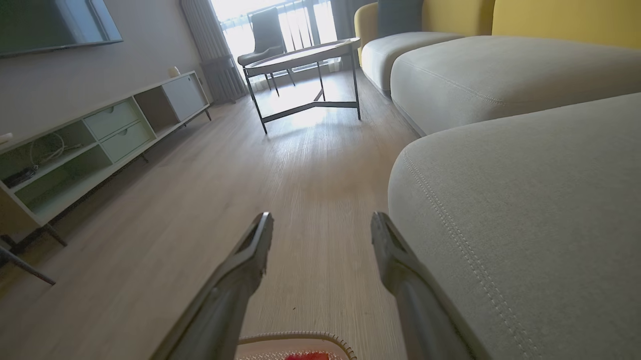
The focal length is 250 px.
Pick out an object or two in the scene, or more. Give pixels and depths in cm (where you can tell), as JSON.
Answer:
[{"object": "low TV cabinet", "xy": [100, 145], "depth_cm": 137.2}, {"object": "chair", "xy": [263, 40]}]

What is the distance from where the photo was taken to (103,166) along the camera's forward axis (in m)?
1.415

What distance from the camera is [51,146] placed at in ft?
4.263

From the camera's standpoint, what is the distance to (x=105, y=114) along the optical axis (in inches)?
56.71

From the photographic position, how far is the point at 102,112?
1427 mm

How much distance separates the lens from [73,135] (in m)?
1.338

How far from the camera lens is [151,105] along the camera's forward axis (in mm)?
1821
